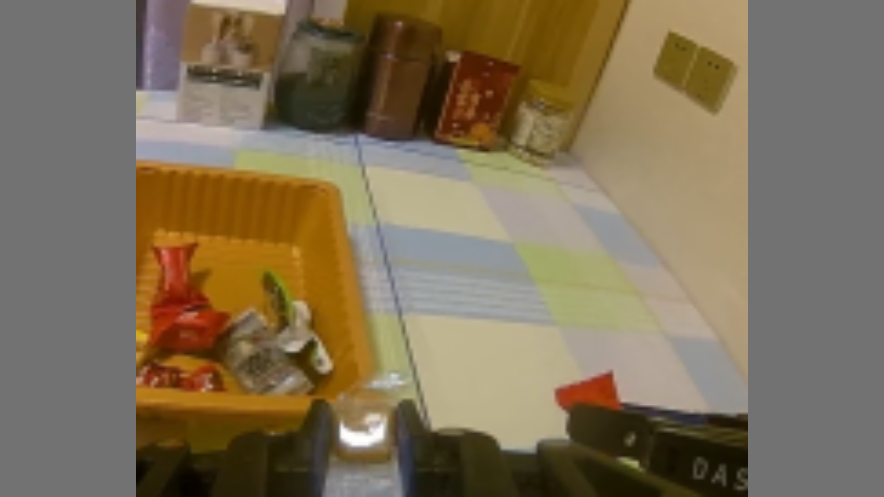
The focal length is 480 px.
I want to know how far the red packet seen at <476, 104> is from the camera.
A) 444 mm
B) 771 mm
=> B
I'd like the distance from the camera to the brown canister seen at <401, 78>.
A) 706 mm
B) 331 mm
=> A
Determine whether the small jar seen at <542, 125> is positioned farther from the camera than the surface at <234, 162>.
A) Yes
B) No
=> A
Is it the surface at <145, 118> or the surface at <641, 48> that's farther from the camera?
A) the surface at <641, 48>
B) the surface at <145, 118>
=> A
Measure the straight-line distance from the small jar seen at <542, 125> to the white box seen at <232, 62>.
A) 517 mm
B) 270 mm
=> A
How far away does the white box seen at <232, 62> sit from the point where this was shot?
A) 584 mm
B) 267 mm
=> A
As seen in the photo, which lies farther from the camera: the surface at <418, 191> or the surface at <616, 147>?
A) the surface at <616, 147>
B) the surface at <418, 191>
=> A
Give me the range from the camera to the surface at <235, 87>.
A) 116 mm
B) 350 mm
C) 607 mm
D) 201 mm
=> C
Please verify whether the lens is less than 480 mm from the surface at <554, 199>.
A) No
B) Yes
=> A
